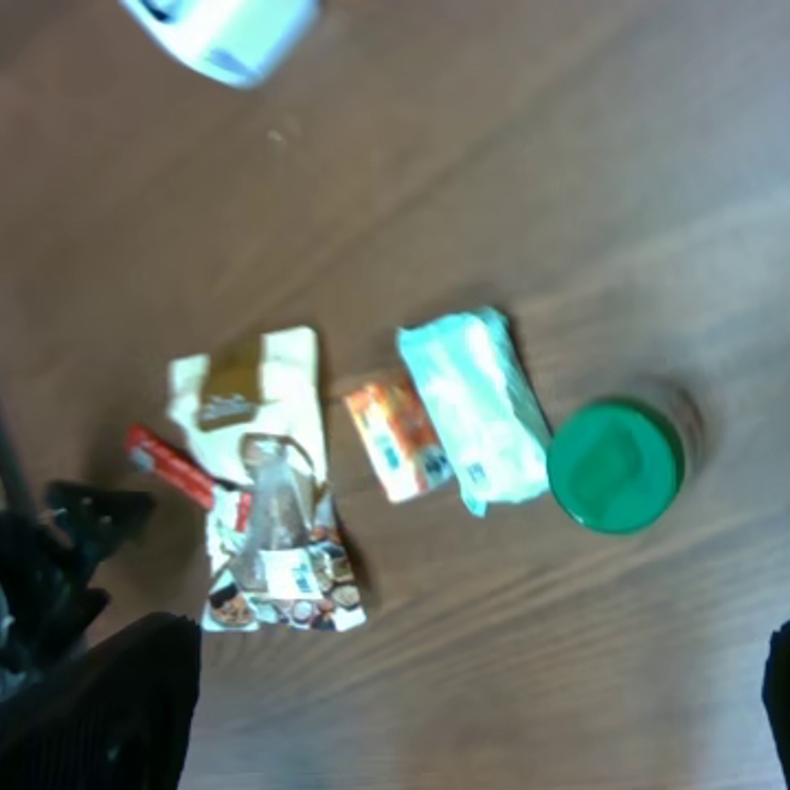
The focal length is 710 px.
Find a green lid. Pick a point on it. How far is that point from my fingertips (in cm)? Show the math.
Where the fingertips would meet: at (484, 653), depth ≈ 9.5 cm
Green lid: at (615, 448), depth ≈ 34.4 cm
Forward = object depth - fingertip depth = 34.4 - 9.5 = 24.9 cm
Right of the fingertips ≈ 6.3 cm
Down from the fingertips ≈ -0.7 cm
Distance = sqrt(forward^2 + right^2 + down^2) = sqrt(24.9^2 + 6.3^2 + (-0.7)^2) = 25.7 cm
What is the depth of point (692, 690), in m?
0.433
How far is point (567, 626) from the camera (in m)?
0.462
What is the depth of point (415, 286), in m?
0.472
